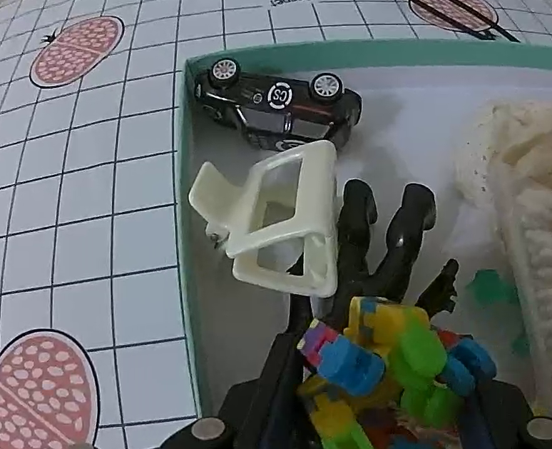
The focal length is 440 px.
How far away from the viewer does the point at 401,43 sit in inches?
7.62

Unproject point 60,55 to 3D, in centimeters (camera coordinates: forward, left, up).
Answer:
(24.7, 14.6, 10.7)

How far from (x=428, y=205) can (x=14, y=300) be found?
0.174m

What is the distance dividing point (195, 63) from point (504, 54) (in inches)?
6.29

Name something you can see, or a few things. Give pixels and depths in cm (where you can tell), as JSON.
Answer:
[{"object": "teal box", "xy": [187, 201]}, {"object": "colourful block toy", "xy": [387, 372], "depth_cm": 8.8}]

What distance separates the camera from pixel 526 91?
210 millimetres

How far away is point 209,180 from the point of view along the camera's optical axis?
0.151 metres

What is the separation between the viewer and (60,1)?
28.3cm

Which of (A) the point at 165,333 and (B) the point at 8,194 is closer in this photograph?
(A) the point at 165,333

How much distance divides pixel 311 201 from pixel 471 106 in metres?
0.123

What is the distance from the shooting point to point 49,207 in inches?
7.41

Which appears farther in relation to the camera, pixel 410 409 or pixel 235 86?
pixel 235 86

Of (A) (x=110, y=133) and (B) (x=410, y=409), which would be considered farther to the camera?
(A) (x=110, y=133)

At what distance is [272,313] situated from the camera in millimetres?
157

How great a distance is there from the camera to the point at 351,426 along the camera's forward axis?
86mm

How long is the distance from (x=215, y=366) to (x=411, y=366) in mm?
87

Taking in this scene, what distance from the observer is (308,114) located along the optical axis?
6.69 inches

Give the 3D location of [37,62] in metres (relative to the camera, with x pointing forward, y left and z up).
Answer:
(0.245, 0.163, 0.104)
